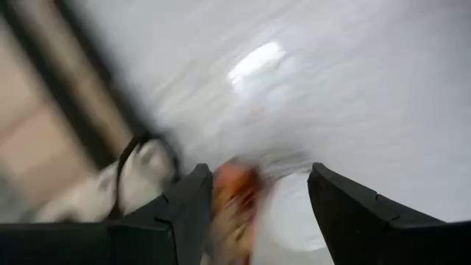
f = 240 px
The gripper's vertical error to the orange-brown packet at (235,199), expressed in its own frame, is 1.8 in down.
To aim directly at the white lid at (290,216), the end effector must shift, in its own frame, down.
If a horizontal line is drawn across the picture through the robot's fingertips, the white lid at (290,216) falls below it.
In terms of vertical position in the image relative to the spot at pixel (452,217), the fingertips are further up.
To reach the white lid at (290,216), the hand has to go right.
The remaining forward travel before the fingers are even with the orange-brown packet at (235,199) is 1.9 in.
